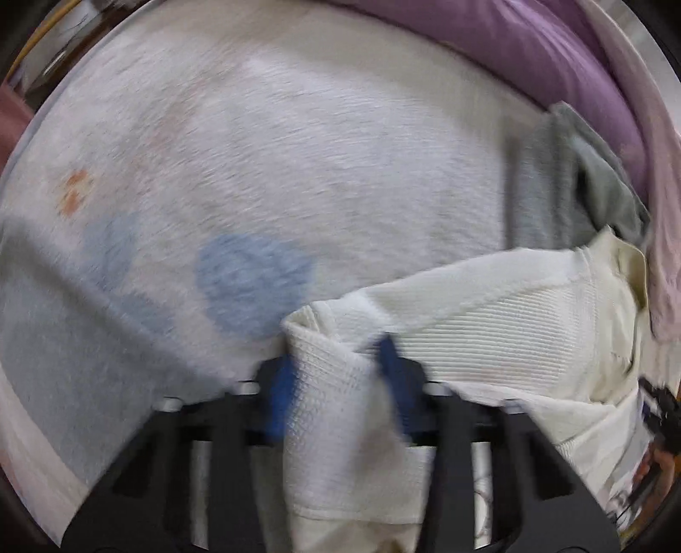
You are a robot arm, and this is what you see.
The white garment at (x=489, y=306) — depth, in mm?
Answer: 108 mm.
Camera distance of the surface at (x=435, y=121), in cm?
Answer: 12.0 cm.
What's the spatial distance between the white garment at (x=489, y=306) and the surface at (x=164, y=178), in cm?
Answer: 16.9 cm.
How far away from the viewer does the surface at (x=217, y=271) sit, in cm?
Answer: 9.9 cm.
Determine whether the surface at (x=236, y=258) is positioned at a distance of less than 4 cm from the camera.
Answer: No.
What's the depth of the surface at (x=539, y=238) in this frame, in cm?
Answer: 11.7 cm.
